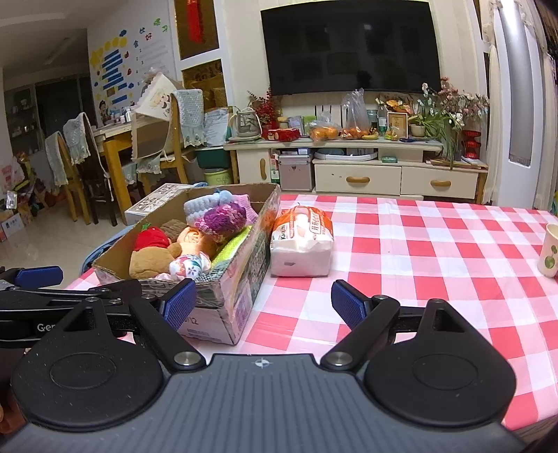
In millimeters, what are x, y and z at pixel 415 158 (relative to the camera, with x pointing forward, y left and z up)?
(1348, -904, 384)

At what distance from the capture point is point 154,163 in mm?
1717

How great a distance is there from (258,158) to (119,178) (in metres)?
0.998

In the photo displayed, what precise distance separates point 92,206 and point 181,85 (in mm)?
1240

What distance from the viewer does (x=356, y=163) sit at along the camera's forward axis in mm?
1446

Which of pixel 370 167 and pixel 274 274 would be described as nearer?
pixel 274 274

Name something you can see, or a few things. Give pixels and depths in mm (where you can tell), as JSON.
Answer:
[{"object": "paper cup", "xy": [550, 251]}, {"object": "tissue pack", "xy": [302, 242], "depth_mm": 382}]

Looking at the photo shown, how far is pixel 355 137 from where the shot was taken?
4.658 ft

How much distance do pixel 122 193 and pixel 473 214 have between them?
1933 millimetres

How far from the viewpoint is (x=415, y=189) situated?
138.0 cm

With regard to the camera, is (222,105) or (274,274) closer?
(274,274)

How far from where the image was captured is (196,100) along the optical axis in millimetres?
1710

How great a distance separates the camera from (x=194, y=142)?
1.730 metres

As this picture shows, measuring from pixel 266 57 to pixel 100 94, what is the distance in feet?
6.757

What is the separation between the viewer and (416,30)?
3.613 feet

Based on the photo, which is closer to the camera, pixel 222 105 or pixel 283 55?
pixel 283 55

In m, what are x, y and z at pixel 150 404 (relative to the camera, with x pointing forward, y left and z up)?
(0.041, 0.025, -0.039)

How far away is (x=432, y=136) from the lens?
133.3 centimetres
